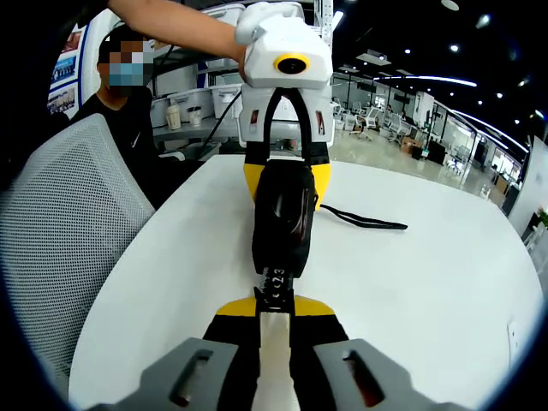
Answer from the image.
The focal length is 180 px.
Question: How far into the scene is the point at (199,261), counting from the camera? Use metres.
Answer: 0.173 m

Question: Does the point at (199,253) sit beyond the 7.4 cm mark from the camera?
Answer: yep

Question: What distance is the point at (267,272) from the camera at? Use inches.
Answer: 5.0 in

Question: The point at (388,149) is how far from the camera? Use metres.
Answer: 3.466 m

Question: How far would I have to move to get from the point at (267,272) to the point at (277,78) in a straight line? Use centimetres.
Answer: 16.2 cm

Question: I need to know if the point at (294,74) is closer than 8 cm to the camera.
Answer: nope

